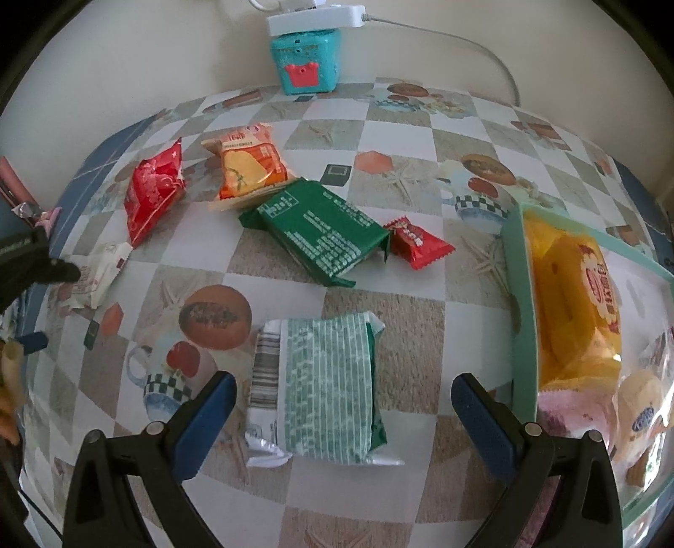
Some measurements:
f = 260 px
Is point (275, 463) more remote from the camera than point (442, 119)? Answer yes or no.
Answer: no
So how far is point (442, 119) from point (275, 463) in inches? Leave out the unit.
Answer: 12.8
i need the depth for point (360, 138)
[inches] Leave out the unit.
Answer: 7.9
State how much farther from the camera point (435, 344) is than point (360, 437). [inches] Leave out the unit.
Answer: 1.5
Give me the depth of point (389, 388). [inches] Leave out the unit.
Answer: 4.8
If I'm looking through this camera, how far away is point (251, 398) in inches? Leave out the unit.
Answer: 3.8
